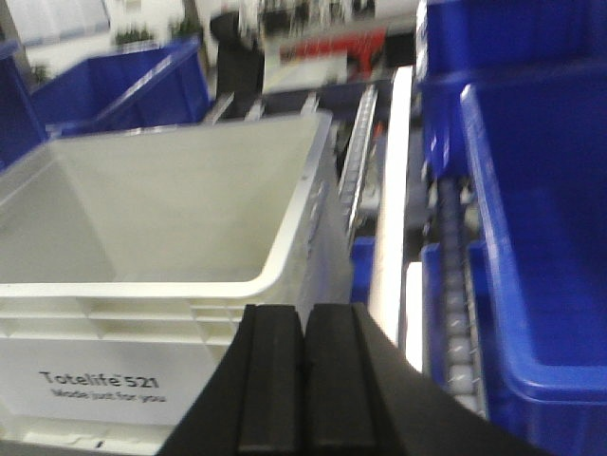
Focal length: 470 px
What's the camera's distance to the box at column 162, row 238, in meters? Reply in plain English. The box at column 162, row 238 lies at roughly 0.677m from the camera.
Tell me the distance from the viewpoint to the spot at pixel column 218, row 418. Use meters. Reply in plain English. In camera coordinates, the spot at pixel column 218, row 418 has a depth of 0.079m.
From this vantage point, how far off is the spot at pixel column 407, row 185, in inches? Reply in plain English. In camera coordinates, the spot at pixel column 407, row 185 has a depth of 29.2in.
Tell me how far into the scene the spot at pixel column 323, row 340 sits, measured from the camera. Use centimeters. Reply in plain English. In this image, the depth of the spot at pixel column 323, row 340 is roughly 10.3cm.
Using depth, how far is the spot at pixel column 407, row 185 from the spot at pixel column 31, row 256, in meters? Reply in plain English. The 3D distance between the spot at pixel column 407, row 185 and the spot at pixel column 31, row 256 comes to 0.530m.
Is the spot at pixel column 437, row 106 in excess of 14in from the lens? Yes
